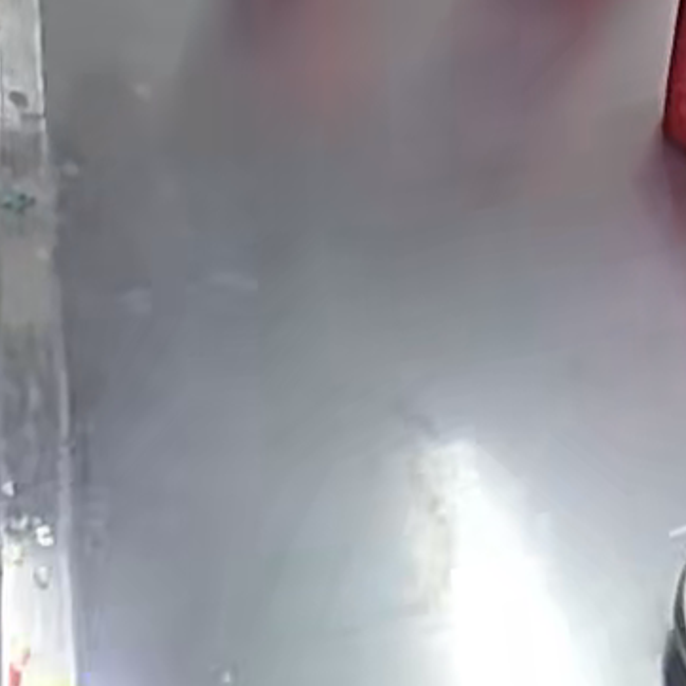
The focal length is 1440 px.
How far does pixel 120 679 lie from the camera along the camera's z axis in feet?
1.353

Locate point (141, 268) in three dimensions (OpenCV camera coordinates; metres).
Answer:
(-0.073, -0.028, 0.532)

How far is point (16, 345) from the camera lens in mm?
497

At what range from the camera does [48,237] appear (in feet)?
1.779

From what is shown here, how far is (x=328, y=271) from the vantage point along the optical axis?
539mm

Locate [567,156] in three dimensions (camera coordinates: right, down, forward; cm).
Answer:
(9.6, -8.0, 61.0)

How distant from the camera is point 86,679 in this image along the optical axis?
41.2cm

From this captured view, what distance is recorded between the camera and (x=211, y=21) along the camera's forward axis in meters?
0.870

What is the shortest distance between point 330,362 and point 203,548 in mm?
85

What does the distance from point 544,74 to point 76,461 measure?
0.298 metres

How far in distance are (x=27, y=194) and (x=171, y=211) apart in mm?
55

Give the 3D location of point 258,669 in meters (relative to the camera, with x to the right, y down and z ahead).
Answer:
(-0.023, 0.090, 0.415)

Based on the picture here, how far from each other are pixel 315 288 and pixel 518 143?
0.143 meters

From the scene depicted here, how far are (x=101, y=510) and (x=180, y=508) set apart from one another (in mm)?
24

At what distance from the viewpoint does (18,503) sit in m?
0.450

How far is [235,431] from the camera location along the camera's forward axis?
47.6 centimetres

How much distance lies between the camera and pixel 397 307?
523 millimetres

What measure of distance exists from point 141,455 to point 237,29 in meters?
0.469
